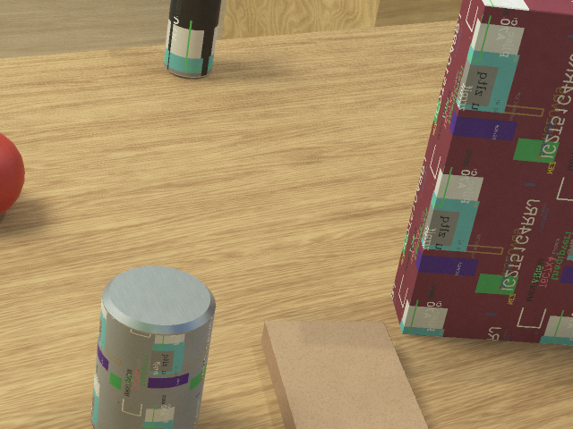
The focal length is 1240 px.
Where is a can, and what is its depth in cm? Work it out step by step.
Pixel: (152, 349)
Edge pixels: (98, 344), (207, 355)
Size in pixels = √((207 − 98)² + (355 − 344)²) = 110 px
True size ≈ 7.2 cm
Depth = focal length × true size ÷ size in pixels = 1240 × 7.2 ÷ 110 = 81.2 cm
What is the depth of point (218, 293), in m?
1.011
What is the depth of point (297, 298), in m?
1.023
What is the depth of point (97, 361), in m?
0.824
